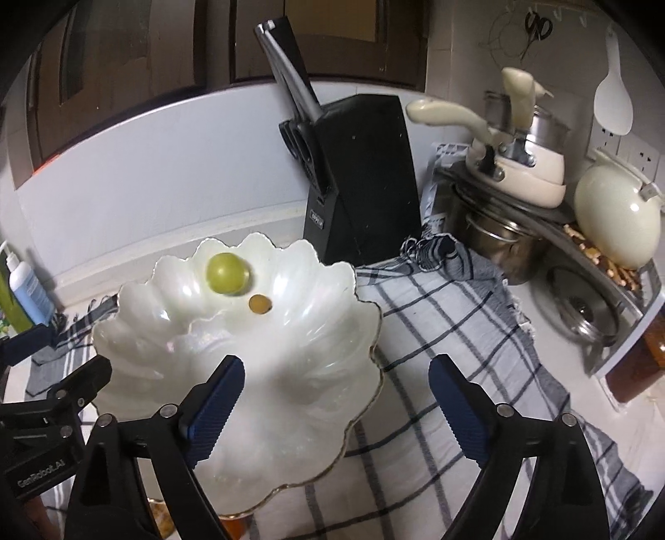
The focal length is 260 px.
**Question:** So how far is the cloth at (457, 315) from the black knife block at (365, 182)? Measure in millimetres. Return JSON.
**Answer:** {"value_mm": 195}

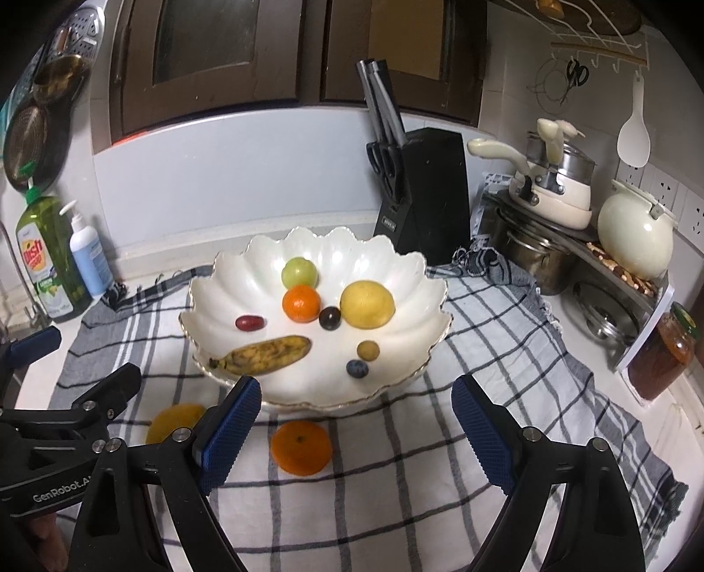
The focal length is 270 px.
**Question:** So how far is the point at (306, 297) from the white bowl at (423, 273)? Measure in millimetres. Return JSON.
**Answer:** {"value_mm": 142}

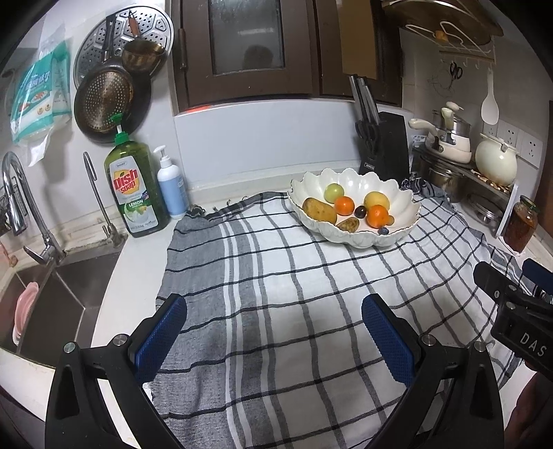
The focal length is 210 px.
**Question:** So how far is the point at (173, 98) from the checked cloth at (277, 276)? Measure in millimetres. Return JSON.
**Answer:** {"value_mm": 490}

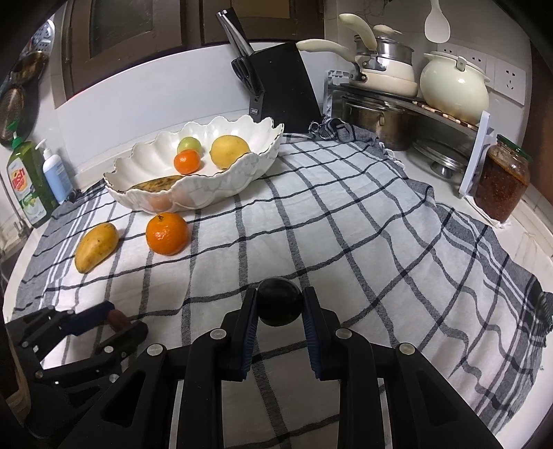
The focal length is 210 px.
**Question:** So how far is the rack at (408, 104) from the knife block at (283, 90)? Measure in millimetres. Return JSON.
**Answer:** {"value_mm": 251}

